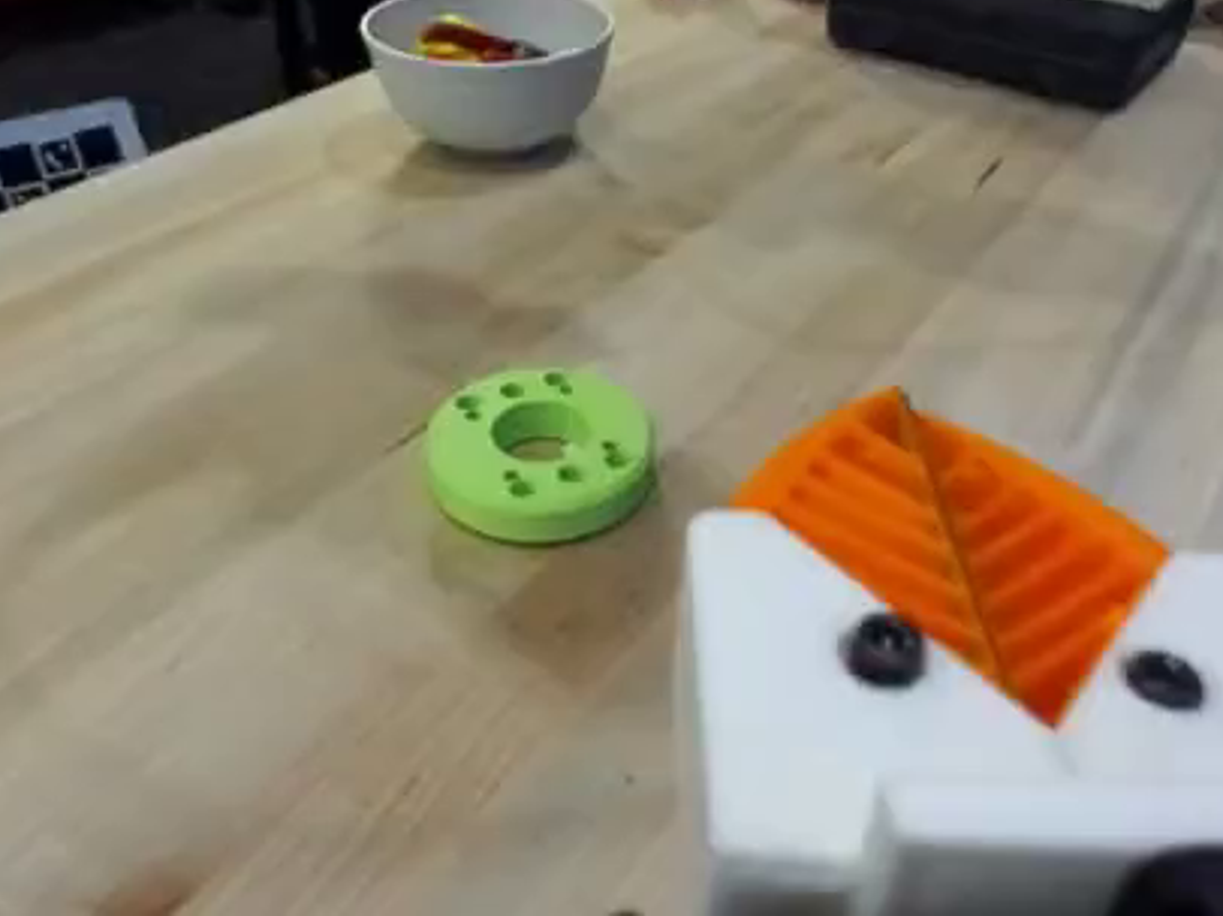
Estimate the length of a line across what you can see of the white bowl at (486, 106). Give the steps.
Actual span ~ 13.1 cm
Endpoints: (375, 67), (603, 67)
Span in pixels = 603 - 375 = 228 px
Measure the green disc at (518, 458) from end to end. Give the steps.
Actual span ~ 8.4 cm
Endpoints: (429, 458), (652, 458)
Span in pixels = 652 - 429 = 223 px
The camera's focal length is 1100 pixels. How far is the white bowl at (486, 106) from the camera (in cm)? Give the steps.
Distance from the camera = focal length * actual span / span in pixels = 1100 * 13.1 / 228 = 63.2 cm
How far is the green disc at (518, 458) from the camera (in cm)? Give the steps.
Distance from the camera = focal length * actual span / span in pixels = 1100 * 8.4 / 223 = 41.4 cm
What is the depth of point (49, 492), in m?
0.422
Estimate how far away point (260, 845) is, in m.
0.308
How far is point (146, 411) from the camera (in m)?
0.465
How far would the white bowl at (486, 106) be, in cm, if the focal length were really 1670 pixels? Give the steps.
Distance from the camera = focal length * actual span / span in pixels = 1670 * 13.1 / 228 = 96.0 cm
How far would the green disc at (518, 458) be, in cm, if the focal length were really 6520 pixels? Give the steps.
Distance from the camera = focal length * actual span / span in pixels = 6520 * 8.4 / 223 = 245.6 cm
